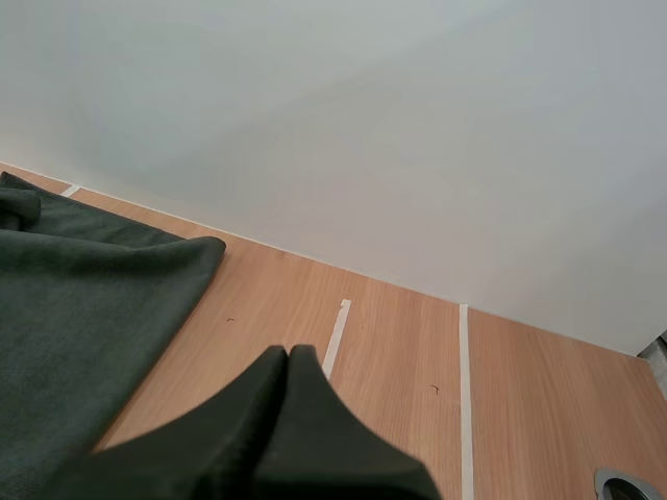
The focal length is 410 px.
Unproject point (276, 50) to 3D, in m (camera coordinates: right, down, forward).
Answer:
(-0.064, -0.212, 0.417)

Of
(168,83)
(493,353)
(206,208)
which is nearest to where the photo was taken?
(168,83)

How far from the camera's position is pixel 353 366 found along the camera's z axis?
0.471 meters

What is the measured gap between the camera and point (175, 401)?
1.307 feet

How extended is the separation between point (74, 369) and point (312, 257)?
0.319 m

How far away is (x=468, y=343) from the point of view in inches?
20.98

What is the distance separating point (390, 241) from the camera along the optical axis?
0.544 m

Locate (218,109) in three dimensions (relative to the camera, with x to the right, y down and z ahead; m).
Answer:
(-0.143, -0.171, 0.478)

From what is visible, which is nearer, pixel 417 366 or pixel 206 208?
pixel 417 366

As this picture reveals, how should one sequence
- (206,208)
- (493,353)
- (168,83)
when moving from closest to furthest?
(168,83), (493,353), (206,208)

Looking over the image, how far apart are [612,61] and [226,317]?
1.552ft

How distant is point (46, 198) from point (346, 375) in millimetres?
497

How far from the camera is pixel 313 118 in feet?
1.500

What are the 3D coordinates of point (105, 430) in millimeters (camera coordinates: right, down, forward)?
(-213, 162, 365)

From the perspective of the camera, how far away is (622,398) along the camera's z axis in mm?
511

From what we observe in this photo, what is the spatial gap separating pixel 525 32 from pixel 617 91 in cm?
10.4

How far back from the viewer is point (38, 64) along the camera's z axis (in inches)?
19.46

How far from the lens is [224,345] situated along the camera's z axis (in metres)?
0.458

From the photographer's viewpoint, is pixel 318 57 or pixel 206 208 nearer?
pixel 318 57

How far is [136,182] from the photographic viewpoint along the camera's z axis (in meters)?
0.585

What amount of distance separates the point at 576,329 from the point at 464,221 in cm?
24.3

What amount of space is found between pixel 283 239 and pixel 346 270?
102 mm
